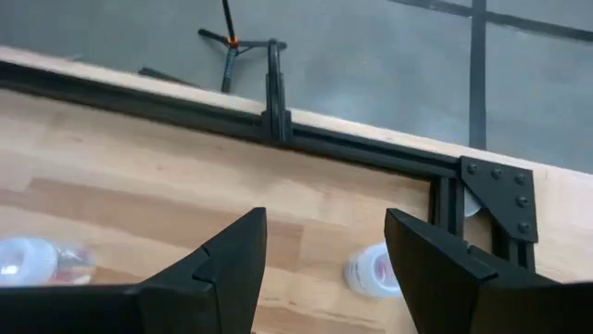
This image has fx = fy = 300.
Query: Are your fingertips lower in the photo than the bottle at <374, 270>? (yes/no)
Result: No.
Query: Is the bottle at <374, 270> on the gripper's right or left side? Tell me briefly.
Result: From what I can see, right.
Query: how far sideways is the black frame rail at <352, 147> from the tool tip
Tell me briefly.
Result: For the black frame rail at <352, 147>: 3.2 centimetres right.
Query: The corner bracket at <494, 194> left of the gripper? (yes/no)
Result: no
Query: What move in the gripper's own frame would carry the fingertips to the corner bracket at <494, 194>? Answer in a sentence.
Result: The TCP reaches the corner bracket at <494, 194> after a tool-frame translation of 14.1 centimetres right, 4.6 centimetres down and 11.7 centimetres forward.
